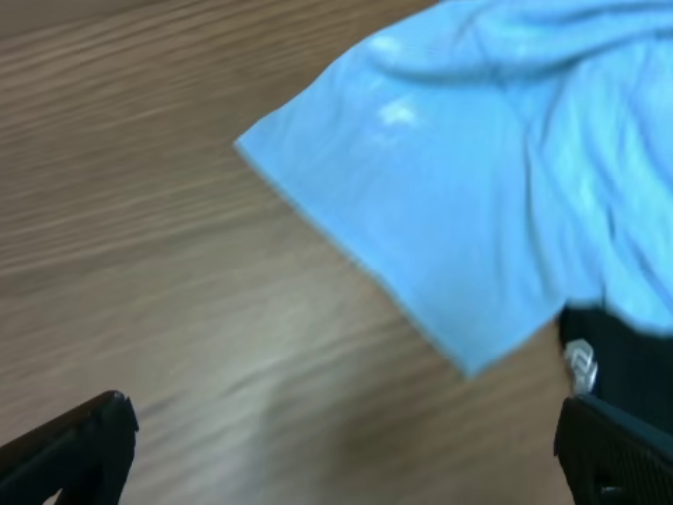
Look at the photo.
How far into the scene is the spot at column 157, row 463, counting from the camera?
23 cm
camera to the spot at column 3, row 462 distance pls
6 cm
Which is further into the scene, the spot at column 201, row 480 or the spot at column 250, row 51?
the spot at column 250, row 51
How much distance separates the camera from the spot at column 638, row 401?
23 cm
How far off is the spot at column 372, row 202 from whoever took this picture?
26 cm
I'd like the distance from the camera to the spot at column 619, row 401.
23 cm
